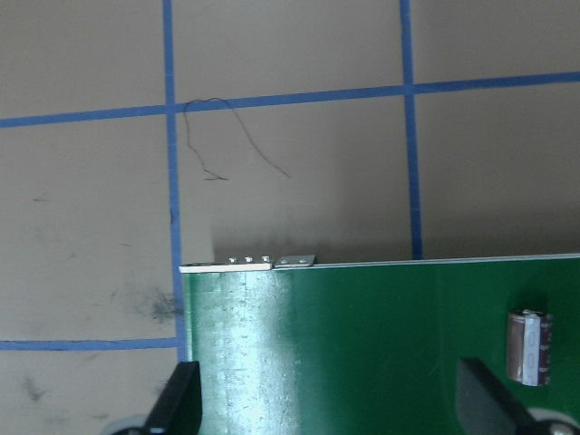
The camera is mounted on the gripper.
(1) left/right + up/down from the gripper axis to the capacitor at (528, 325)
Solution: 173 mm right, 44 mm down.
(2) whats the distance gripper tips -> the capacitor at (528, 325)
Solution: Approximately 243 mm.
